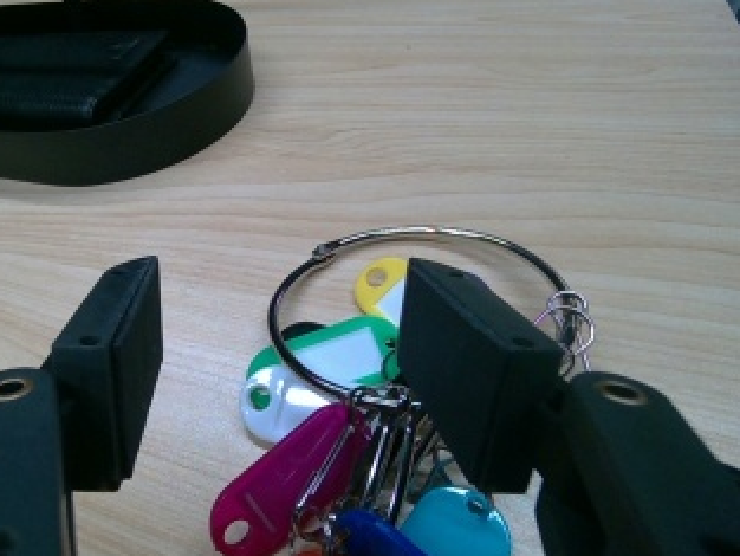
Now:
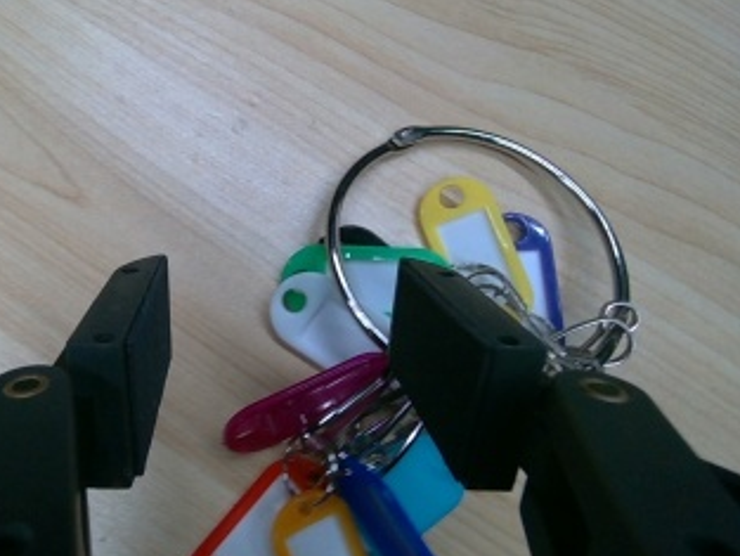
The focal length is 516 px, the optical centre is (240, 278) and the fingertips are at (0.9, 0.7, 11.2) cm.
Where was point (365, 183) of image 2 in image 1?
[302, 296]
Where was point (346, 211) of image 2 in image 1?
[287, 319]
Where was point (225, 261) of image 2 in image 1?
[194, 390]
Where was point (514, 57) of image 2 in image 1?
[395, 181]
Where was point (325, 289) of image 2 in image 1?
[283, 379]
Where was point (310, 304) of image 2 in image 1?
[274, 396]
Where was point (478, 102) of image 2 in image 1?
[379, 215]
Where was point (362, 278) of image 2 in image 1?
[314, 357]
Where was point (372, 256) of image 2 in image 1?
[320, 339]
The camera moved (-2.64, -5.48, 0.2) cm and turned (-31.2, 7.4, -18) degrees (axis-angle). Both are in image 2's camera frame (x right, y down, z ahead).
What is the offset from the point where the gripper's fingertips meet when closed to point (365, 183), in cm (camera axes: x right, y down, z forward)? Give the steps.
Match in image 1: (302, 296)
Lens distortion: small
With the camera's turn undone = (302, 296) rotated by (31.2, -7.4, 18) degrees = (277, 7)
Parallax in y = 7 - 183 = -176 px
Pixels from centre = 7 - 278 = -271 px
Depth = (focal length * move down - pixels from centre * move ahead) / parallax = (516 * (-5.48) - (-271) * 0.2) / (-176) = (-2827.68 - (-54.2)) / (-176) = -2773.48 / (-176) = 15.8 cm
Right of the camera = (x - centre x) * depth / focal length = (365 - 240) * 15.8 / 516 = 3.8 cm
Down from the camera = (y - centre y) * depth / focal length = (183 - 278) * 15.8 / 516 = -2.9 cm
Offset = (right, down, depth) - fingertips = (3.8, -2.9, 15.8) - (0.9, 0.7, 11.2) = (2.9, -3.6, 4.6) cm
Would closing now pinch that exact spot? no
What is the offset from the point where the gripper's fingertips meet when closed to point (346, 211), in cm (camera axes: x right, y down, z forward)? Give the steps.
Match in image 1: (287, 319)
Lens distortion: small
With the camera's turn undone = (287, 319) rotated by (31.2, -7.4, 18) degrees = (253, 28)
Parallax in y = 28 - 211 = -183 px
Pixels from centre = 28 - 278 = -250 px
Depth = (focal length * move down - pixels from centre * move ahead) / parallax = (516 * (-5.48) - (-250) * 0.2) / (-183) = (-2827.68 - (-50)) / (-183) = -2777.68 / (-183) = 15.2 cm
Right of the camera = (x - centre x) * depth / focal length = (346 - 240) * 15.2 / 516 = 3.1 cm
Down from the camera = (y - centre y) * depth / focal length = (211 - 278) * 15.2 / 516 = -2.0 cm
Offset = (right, down, depth) - fingertips = (3.1, -2.0, 15.2) - (0.9, 0.7, 11.2) = (2.2, -2.7, 4.0) cm
Would closing now pinch that exact spot? no
